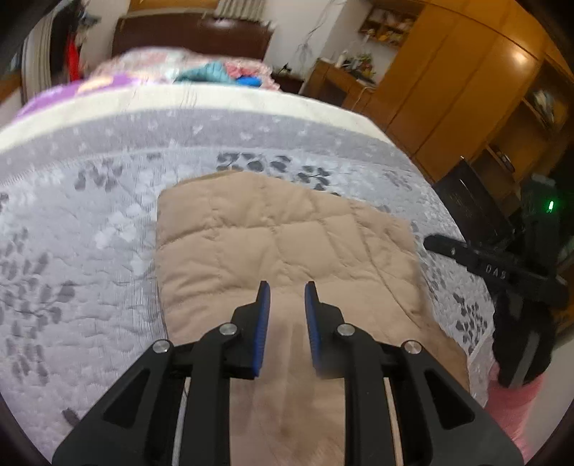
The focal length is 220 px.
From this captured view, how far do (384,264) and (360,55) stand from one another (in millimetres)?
3372

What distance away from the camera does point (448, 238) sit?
17.4 cm

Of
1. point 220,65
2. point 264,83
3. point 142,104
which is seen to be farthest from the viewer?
point 264,83

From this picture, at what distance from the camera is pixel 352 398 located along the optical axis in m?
0.046

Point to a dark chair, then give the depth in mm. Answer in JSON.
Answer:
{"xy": [474, 203], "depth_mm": 794}

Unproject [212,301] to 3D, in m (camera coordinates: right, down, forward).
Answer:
(-0.050, 0.044, 0.139)

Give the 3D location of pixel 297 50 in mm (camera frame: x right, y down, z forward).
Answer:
(134, -2393, 2108)

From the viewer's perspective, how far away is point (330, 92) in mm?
2196

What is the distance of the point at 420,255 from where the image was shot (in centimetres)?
34.7

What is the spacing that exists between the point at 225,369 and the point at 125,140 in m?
0.366

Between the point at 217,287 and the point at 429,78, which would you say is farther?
the point at 429,78

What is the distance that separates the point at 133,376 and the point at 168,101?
505 millimetres

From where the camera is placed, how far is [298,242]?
184 millimetres

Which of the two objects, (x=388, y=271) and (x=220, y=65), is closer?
(x=388, y=271)

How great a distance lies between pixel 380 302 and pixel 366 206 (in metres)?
0.110

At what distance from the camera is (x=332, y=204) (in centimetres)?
21.9

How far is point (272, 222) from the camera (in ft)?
0.612

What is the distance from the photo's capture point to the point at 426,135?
1.330 m

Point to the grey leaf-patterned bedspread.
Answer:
(89,233)

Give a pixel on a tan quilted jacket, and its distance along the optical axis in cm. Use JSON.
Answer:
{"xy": [280, 244], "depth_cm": 17.7}
